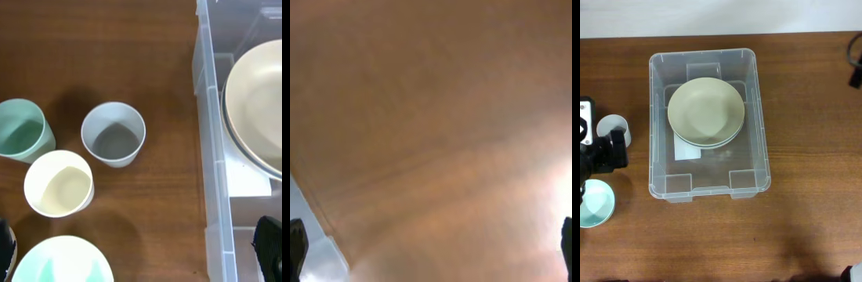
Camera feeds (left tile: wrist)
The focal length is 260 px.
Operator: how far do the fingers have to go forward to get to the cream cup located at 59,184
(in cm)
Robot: approximately 22.6 cm
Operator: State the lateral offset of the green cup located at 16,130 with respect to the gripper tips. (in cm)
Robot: 17.4 cm to the left
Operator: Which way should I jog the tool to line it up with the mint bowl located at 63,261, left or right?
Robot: left
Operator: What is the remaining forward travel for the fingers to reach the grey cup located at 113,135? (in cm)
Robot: approximately 28.0 cm
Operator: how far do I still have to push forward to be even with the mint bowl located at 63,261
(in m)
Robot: approximately 0.161 m
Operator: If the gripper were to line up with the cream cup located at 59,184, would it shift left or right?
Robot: left
